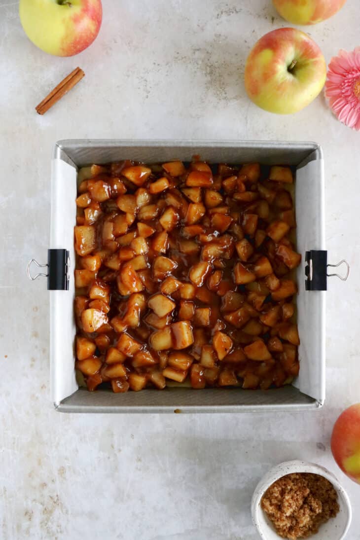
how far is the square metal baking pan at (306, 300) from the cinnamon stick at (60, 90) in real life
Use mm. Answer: Approx. 279mm.
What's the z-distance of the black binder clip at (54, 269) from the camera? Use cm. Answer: Approx. 60.3cm.
